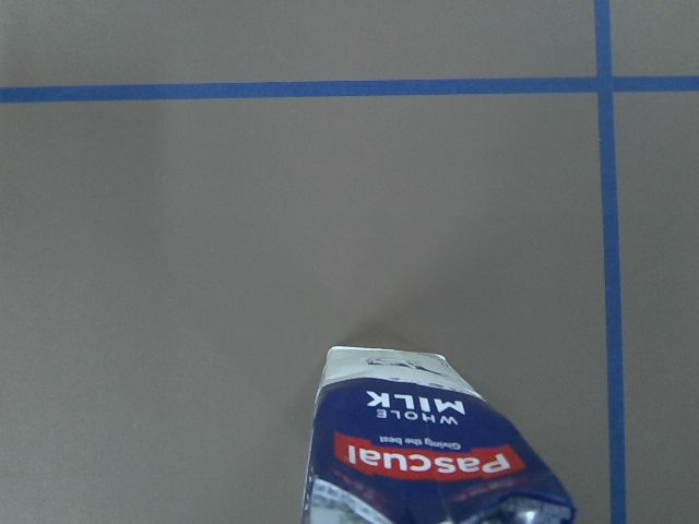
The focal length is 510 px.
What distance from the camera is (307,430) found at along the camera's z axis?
0.324m

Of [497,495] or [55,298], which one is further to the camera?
[55,298]

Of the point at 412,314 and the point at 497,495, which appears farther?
the point at 412,314

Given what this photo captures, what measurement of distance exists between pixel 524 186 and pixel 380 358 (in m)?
0.152

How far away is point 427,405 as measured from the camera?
191 mm

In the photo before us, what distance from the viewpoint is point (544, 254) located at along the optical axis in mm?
327

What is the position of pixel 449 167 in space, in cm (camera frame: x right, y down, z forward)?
(6.4, -6.3, 32.7)

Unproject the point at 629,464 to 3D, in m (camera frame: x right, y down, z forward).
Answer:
(0.179, 0.128, 0.325)

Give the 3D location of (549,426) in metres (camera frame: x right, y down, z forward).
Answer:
(0.128, 0.103, 0.324)

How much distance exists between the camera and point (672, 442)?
1.066 ft

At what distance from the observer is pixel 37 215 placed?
32.5 centimetres

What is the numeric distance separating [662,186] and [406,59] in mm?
184

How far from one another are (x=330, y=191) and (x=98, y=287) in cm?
16.0

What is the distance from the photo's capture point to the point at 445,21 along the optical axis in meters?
0.329

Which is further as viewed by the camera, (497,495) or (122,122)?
(122,122)

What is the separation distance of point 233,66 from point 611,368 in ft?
1.020

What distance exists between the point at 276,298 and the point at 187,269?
6.0cm

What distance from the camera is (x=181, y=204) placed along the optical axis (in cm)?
32.6

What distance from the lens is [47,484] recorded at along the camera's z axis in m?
0.322

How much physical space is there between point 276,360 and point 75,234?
152 millimetres

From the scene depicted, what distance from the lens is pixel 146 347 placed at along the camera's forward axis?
32.4 cm
